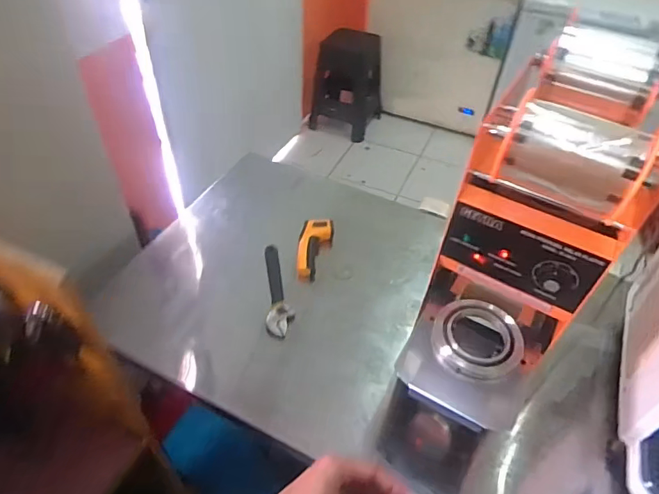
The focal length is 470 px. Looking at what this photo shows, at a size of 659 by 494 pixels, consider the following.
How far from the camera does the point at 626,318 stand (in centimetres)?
92.0

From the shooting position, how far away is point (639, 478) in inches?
27.52

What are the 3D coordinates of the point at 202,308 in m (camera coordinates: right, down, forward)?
(-0.497, 0.242, 1.817)

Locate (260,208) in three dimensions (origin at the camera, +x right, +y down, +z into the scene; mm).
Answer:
(-191, -105, 1284)

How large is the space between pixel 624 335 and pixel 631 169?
533 mm

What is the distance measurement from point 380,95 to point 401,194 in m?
0.628

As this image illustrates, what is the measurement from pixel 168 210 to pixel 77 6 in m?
0.880

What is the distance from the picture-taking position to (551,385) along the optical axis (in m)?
1.118

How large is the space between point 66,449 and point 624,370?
0.980 m

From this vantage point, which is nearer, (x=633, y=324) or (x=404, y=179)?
(x=633, y=324)

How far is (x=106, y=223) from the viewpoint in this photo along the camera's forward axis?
43.68 inches

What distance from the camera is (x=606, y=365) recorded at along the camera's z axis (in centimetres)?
92.8

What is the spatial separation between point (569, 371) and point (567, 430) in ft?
0.506

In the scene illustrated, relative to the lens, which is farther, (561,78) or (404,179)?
(404,179)

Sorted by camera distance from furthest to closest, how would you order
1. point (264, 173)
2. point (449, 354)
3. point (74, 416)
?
point (264, 173)
point (74, 416)
point (449, 354)

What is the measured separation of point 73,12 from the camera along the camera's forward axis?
3.835ft

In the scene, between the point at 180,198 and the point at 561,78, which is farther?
the point at 180,198

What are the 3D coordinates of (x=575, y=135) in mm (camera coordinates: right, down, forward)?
(266, -121, 520)

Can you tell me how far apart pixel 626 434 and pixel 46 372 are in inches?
36.20

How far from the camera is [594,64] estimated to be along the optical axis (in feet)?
2.724

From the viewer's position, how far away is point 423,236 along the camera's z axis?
3.663ft

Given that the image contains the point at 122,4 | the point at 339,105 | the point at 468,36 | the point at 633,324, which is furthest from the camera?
the point at 339,105

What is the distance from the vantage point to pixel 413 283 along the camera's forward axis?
104.8cm
